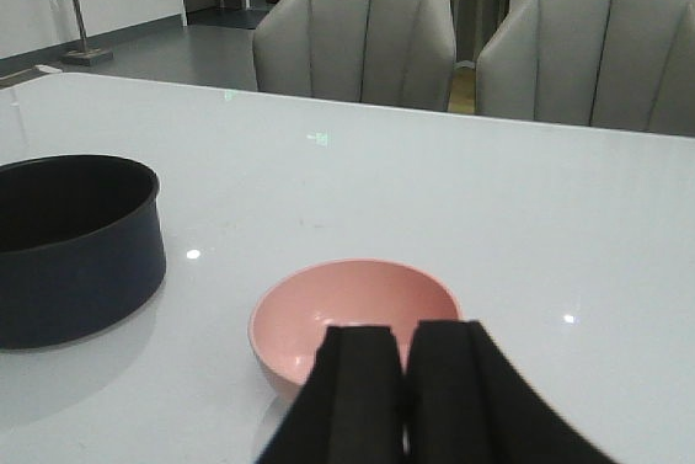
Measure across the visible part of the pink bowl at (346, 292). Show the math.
True span ≈ 13.4 cm
Edge pixels: (254, 348), (443, 286)
Span in pixels = √((443 − 254)² + (348 − 286)²) = 199 px
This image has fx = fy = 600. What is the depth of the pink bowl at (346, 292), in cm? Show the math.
Distance from the camera = focal length × true span / span in pixels = 600 × 13.4 / 199 = 40.4 cm
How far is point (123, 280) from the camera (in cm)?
45.7
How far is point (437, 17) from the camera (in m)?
1.301
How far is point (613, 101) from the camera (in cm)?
125.1
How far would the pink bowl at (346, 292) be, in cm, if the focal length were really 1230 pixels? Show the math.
Distance from the camera = focal length × true span / span in pixels = 1230 × 13.4 / 199 = 82.8 cm
